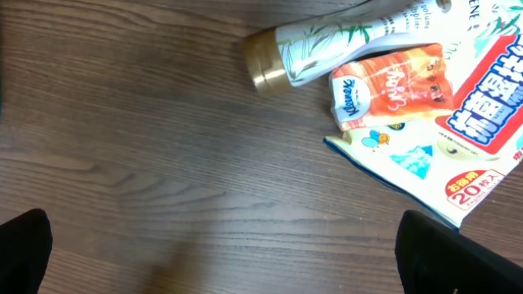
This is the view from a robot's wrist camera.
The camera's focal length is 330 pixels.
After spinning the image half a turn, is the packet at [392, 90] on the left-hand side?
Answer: Yes
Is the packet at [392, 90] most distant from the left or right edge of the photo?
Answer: Left
